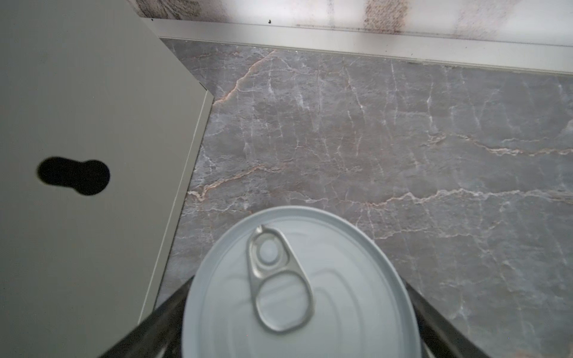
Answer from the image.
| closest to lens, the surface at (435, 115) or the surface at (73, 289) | The surface at (73, 289) |
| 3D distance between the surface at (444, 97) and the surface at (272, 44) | 0.135 m |
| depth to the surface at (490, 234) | 0.115 m |
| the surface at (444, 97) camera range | 0.136 m |
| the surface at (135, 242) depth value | 0.113 m |
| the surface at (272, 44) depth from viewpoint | 0.171 m |
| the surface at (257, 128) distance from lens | 0.151 m |
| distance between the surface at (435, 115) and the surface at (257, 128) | 0.122 m |
